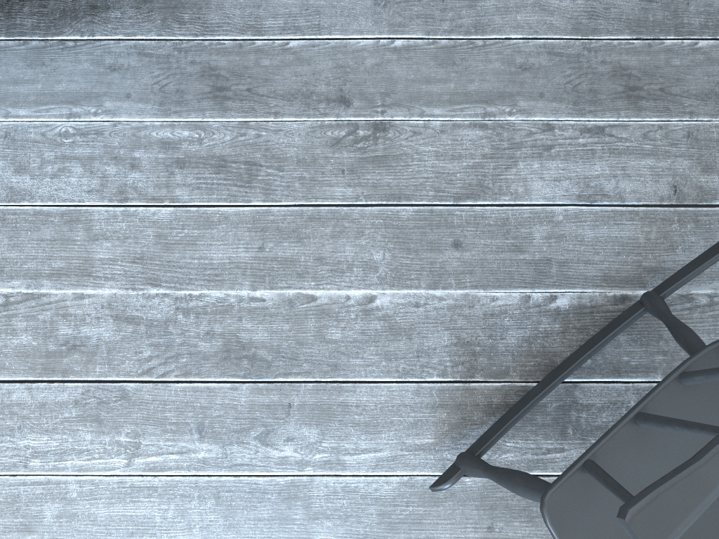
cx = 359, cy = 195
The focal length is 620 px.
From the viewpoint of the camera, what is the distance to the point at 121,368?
1.20 m

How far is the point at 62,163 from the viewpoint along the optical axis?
4.09 feet

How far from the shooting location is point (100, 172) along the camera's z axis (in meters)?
1.24

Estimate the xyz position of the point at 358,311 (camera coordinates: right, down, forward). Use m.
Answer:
(0.00, 0.23, 1.21)

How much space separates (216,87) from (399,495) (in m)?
0.88

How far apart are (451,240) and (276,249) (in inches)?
13.7

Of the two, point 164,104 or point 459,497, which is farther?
point 164,104

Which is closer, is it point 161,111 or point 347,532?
point 347,532

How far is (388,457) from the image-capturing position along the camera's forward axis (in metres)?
1.18

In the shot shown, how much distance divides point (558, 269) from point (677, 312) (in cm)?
24

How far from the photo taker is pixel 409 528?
1.16 metres

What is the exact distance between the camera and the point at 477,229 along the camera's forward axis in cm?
123

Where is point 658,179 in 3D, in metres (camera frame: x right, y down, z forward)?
(0.60, -0.03, 1.24)

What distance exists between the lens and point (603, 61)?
50.1 inches

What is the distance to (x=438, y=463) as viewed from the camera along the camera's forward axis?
1.18 m

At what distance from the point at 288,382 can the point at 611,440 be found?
0.61m

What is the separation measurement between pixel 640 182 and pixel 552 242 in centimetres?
22

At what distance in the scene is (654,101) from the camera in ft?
4.14

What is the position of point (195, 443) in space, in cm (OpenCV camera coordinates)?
(-31, 47, 118)

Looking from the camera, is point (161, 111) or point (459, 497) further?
point (161, 111)

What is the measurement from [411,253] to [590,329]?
14.9 inches
